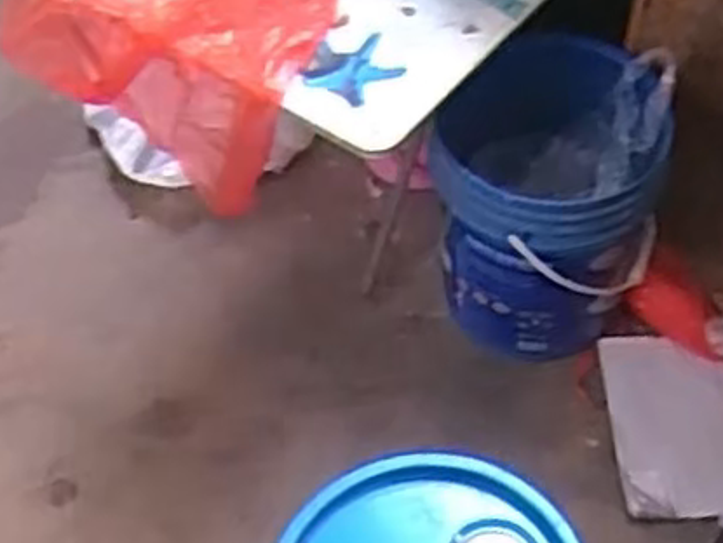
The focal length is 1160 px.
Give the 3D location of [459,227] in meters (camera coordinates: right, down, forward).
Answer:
(0.132, -0.060, 1.565)

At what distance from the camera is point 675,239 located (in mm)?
1839

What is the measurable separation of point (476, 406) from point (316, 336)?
0.272 m

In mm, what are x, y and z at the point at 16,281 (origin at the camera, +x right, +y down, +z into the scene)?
(-525, 14, 1829)

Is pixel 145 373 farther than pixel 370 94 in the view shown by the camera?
Yes

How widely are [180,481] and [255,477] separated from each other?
103 millimetres

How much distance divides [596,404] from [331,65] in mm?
641

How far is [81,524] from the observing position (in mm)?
1601

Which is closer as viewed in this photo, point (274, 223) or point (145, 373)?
point (145, 373)

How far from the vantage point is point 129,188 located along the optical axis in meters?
1.992

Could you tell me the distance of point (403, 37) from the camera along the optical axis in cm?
146.9

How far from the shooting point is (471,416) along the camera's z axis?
1701mm

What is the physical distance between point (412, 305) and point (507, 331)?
6.31 inches

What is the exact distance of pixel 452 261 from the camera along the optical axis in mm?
1630

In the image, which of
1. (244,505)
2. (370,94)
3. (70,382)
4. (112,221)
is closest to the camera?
(370,94)

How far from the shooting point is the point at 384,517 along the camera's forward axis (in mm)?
1150

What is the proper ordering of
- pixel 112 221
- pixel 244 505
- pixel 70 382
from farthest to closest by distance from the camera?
1. pixel 112 221
2. pixel 70 382
3. pixel 244 505

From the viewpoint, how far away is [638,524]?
1.561 m

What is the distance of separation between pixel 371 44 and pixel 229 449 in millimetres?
603

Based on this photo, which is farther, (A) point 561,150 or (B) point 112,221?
(B) point 112,221

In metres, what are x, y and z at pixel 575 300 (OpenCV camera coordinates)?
(0.307, 0.041, 1.649)

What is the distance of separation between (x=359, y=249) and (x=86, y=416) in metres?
0.491

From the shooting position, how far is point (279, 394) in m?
1.754
